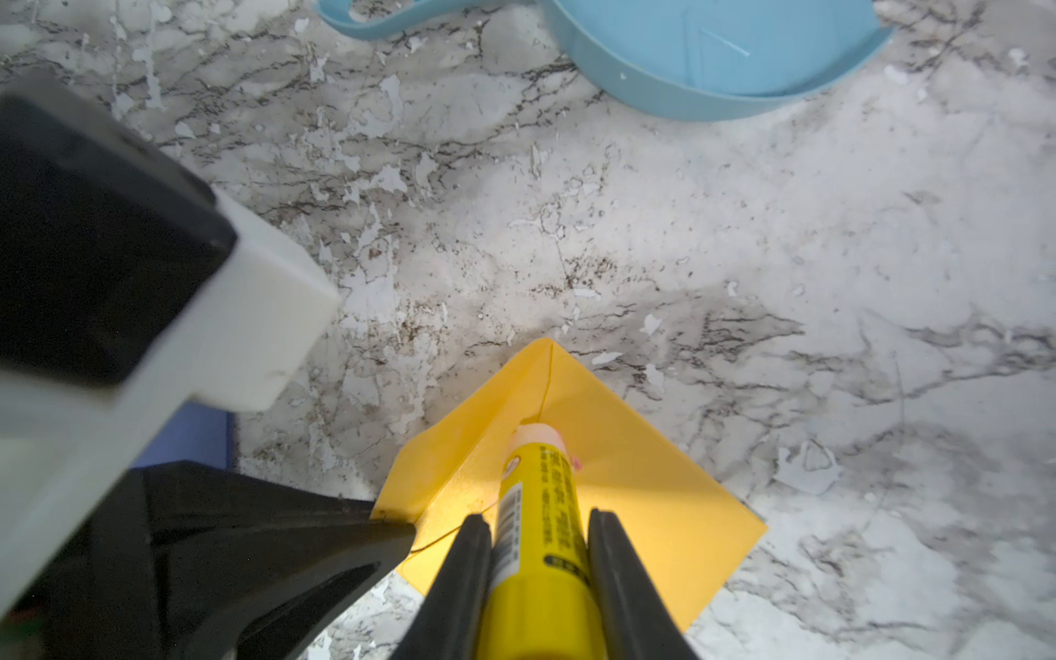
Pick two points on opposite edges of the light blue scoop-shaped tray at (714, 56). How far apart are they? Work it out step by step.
True size ≈ 10.9 cm
Edges: (572, 60), (867, 60)
Apparent size = 867 - 572 = 295 px
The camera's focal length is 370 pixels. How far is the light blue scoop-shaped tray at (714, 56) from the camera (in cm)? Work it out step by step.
Distance from the camera = focal length * true size / apparent size = 370 * 10.9 / 295 = 13.7 cm
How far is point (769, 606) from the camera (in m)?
0.148
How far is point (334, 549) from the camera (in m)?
0.101
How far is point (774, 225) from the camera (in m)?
0.148
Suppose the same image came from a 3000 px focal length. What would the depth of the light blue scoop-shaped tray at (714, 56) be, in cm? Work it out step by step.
Distance from the camera = focal length * true size / apparent size = 3000 * 10.9 / 295 = 110.8 cm
